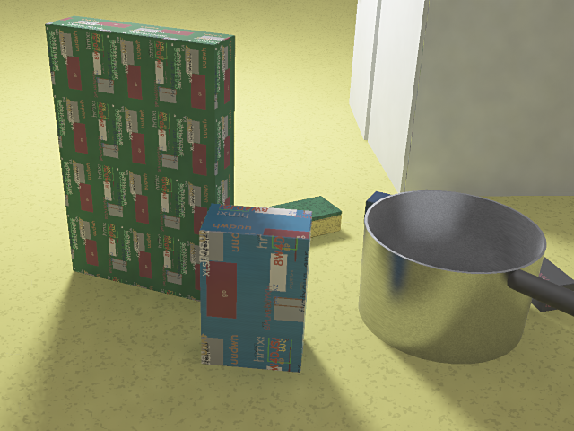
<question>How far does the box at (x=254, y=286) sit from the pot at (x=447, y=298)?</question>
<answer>19.8 cm</answer>
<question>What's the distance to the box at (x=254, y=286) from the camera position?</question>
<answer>66.9 cm</answer>
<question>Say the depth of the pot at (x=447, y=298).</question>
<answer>69.8 cm</answer>
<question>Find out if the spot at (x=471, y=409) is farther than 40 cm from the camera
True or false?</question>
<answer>true</answer>
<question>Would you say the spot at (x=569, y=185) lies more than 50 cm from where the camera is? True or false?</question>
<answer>true</answer>
